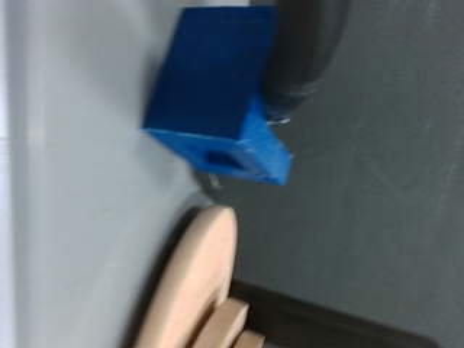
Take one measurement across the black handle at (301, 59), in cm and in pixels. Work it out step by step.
True size ≈ 1.5 cm
Endpoints: (271, 53), (328, 65)
Size in the image = √((328 − 271)² + (65 − 53)²) = 58 px
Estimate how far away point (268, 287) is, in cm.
45.1
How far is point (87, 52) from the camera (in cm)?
11.5
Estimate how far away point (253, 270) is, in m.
0.451
